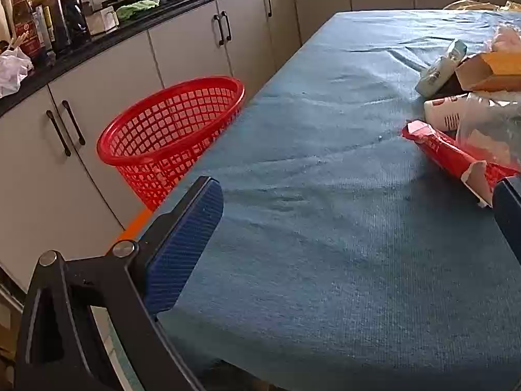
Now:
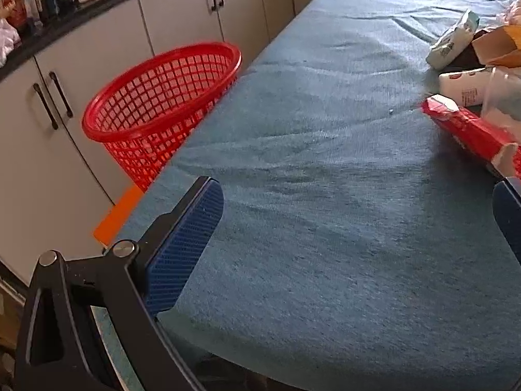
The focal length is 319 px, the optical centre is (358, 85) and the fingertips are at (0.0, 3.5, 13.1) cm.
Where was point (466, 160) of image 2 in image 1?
[447, 179]
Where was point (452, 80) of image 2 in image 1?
[435, 106]
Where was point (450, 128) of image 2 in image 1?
[428, 151]
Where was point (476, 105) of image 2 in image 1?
[455, 129]
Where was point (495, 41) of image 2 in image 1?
[474, 68]
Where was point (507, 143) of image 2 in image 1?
[475, 162]
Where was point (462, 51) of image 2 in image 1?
[448, 78]
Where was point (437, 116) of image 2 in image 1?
[416, 140]
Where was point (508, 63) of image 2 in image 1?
[489, 87]
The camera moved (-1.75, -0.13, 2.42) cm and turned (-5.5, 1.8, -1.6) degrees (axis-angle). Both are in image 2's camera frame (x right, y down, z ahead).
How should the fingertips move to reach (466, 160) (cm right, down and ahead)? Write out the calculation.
In image 1: (447, 179)
Lens distortion: small
With the camera's turn undone = (447, 179) rotated by (5.5, -1.8, 1.6) degrees = (432, 148)
Parallax in x = 432 - 466 = -34 px
Pixels from centre = 432 - 358 = 74 px
Depth = (focal length * move right - pixels from centre * move ahead) / parallax = (319 * (-1.75) - 74 * 2.42) / (-34) = (-558.25 - 179.08) / (-34) = -737.33 / (-34) = 21.7 cm
Right of the camera ≈ 7.9 cm
Down from the camera ≈ 5.4 cm
From the fingertips = (right, down, depth) - fingertips = (7.9, 5.4, 21.7) - (0.0, 3.5, 13.1) = (7.9, 1.9, 8.6) cm
Between the fingers? no
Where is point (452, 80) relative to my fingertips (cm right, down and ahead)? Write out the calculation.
In image 1: (435, 106)
Lens distortion: small
With the camera's turn undone = (435, 106) rotated by (5.5, -1.8, 1.6) degrees = (424, 77)
Parallax in x = 424 - 452 = -28 px
Pixels from centre = 424 - 358 = 66 px
Depth = (focal length * move right - pixels from centre * move ahead) / parallax = (319 * (-1.75) - 66 * 2.42) / (-28) = (-558.25 - 159.72) / (-28) = -717.97 / (-28) = 25.6 cm
Right of the camera ≈ 7.9 cm
Down from the camera ≈ -0.5 cm
From the fingertips = (right, down, depth) - fingertips = (7.9, -0.5, 25.6) - (0.0, 3.5, 13.1) = (7.9, -4.0, 12.5) cm
Between the fingers? no
